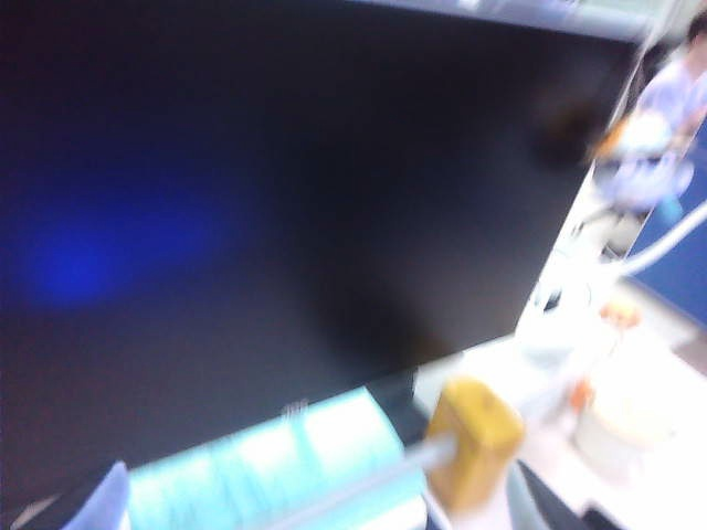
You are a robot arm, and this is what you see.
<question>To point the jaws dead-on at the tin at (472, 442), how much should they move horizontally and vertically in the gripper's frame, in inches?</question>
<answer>right 4.5 in, down 12.4 in</answer>
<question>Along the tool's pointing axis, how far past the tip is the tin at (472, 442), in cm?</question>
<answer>roughly 28.8 cm</answer>
